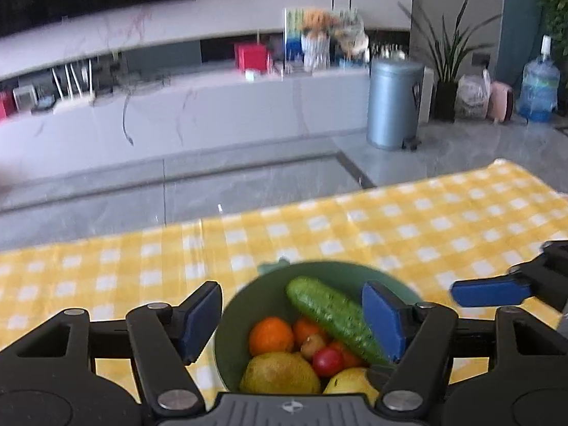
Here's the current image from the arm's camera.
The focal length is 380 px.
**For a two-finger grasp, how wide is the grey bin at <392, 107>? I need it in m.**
Roughly 0.242 metres

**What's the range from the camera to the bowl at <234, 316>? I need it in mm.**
Roughly 337 millimetres

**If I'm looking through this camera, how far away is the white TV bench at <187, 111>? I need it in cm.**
Roughly 161.2 centimetres

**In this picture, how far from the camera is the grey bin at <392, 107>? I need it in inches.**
Roughly 64.7 inches

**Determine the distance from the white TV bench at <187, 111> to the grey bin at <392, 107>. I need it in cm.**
Roughly 91.2 centimetres

